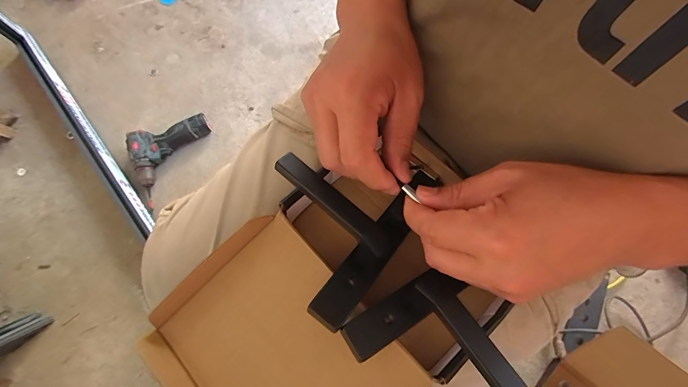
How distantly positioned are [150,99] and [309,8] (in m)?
0.524

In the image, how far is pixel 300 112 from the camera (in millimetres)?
377

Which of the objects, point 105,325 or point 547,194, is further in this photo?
point 105,325

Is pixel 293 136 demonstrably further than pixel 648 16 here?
Yes

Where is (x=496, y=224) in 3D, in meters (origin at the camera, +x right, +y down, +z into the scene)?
(0.093, 0.019, 0.214)

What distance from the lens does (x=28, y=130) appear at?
1000 mm

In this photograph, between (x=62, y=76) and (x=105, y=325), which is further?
(x=62, y=76)

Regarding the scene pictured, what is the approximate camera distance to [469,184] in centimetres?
25.6

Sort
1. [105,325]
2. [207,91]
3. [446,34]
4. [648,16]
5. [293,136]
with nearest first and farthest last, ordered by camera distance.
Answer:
[648,16] → [446,34] → [293,136] → [105,325] → [207,91]

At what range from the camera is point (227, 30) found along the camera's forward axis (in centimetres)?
104.5

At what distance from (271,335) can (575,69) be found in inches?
11.42

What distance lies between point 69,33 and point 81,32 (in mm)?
32

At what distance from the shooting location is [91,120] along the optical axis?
0.969m

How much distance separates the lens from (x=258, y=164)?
0.355 m

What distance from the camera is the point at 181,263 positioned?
0.324 m

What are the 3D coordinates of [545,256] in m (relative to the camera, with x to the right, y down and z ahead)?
(0.122, 0.038, 0.211)

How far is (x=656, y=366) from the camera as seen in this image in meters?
0.694

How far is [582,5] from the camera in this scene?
20.4 cm

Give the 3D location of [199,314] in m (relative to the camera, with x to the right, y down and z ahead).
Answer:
(-0.117, 0.098, 0.289)

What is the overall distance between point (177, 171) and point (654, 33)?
945 millimetres

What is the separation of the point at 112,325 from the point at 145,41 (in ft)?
2.585

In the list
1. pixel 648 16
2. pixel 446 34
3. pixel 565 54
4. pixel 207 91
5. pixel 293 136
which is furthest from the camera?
pixel 207 91

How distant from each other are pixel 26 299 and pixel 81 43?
2.391ft
